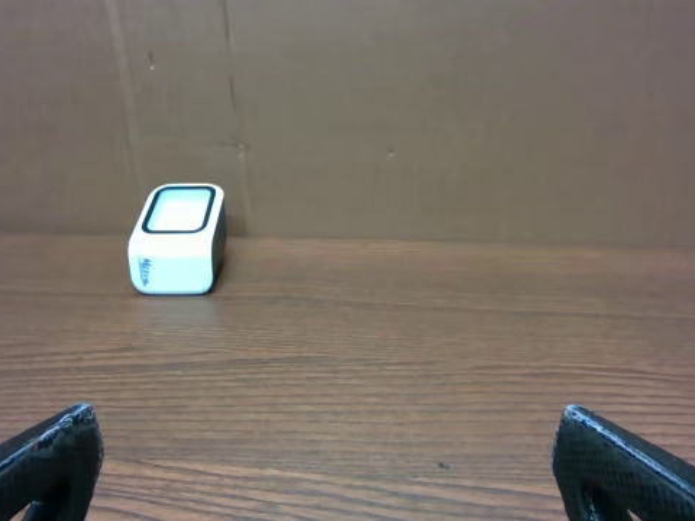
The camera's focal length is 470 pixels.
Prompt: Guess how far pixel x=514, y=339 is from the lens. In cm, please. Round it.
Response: ~43 cm.

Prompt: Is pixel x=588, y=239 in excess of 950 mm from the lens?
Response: No.

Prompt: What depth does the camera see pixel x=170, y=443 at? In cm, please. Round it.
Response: ~32 cm.

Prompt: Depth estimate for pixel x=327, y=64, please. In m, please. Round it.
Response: ~0.55 m.

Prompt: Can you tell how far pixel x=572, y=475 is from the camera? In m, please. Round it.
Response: ~0.09 m.

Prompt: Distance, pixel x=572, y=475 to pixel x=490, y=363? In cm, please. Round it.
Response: ~33 cm.

